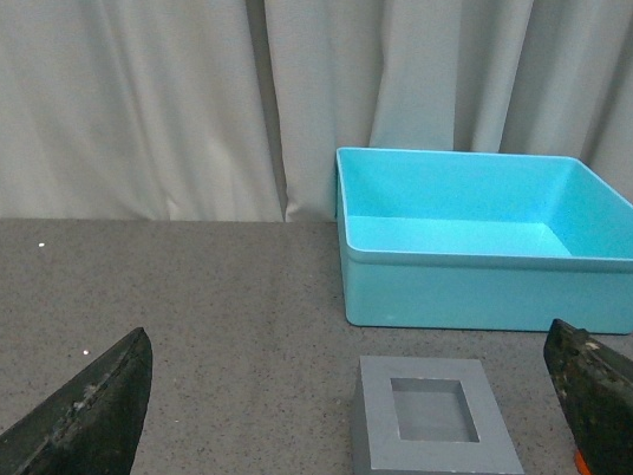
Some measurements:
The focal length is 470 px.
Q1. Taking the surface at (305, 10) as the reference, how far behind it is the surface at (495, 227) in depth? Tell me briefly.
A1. 16.4 cm farther.

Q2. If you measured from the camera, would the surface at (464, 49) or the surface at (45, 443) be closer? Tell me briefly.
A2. The surface at (45, 443), it seems.

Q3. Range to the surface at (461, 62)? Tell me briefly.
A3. It's 57.6 cm away.

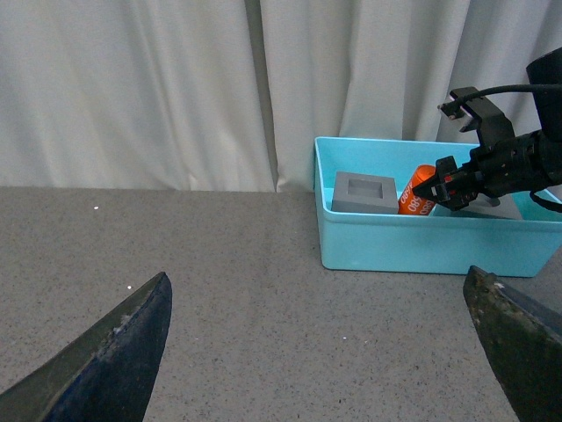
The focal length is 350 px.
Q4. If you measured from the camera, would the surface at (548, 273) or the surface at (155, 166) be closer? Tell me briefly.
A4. The surface at (548, 273), it seems.

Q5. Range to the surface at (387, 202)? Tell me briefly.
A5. It's 48.3 cm away.

